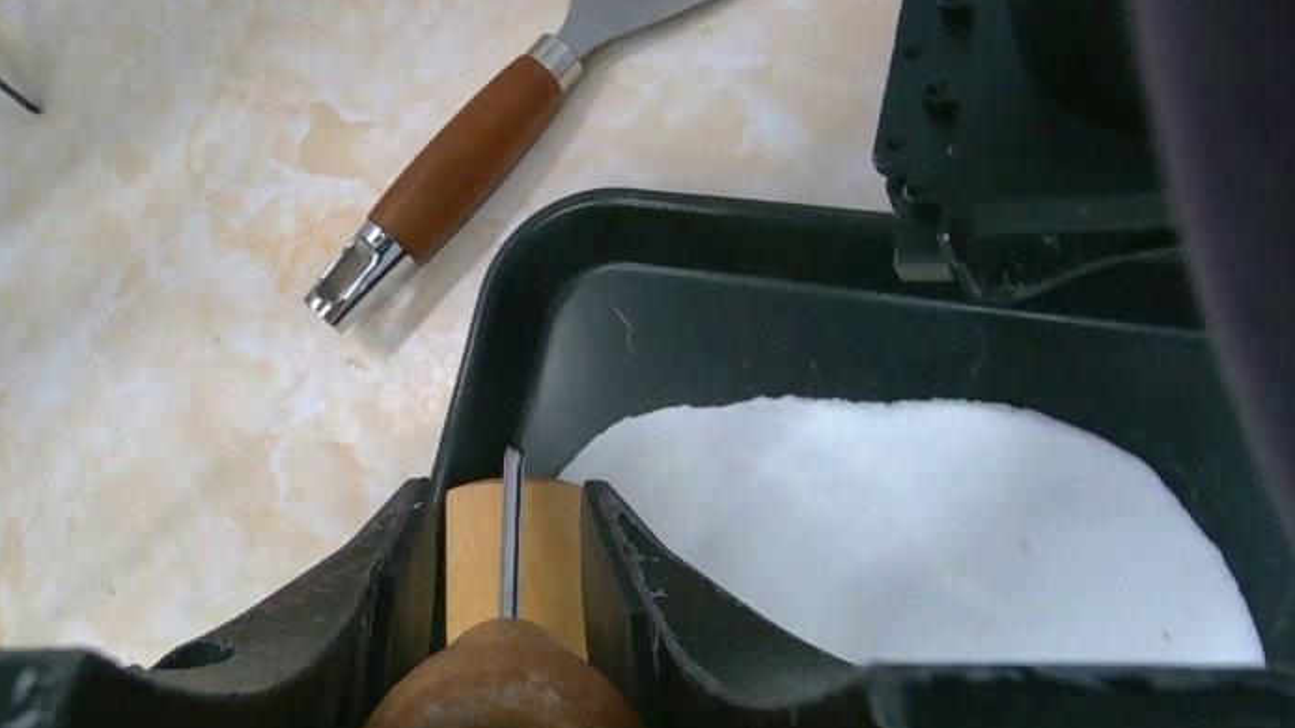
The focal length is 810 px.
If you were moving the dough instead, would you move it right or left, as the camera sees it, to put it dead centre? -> left
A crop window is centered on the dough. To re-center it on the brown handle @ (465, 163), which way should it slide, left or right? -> left
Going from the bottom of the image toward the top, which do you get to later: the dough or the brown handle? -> the brown handle
